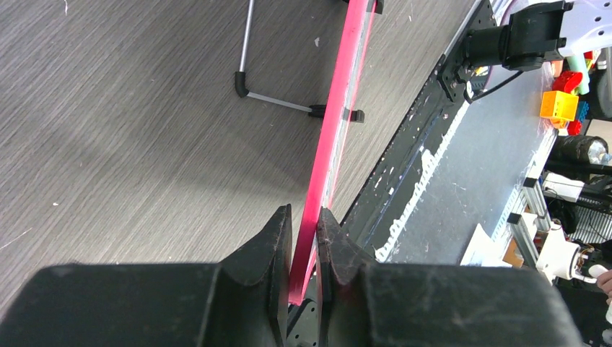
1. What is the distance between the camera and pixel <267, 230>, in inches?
Somewhere near 4.4 inches.
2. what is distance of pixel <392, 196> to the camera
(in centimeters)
Looks like 50.2 centimeters.
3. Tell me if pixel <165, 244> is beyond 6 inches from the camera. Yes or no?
yes
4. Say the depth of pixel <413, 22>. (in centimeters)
46.8 centimeters or so.
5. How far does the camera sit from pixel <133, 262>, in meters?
I'd say 0.300 meters.
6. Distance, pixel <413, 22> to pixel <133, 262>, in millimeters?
Best guess: 486 millimeters.
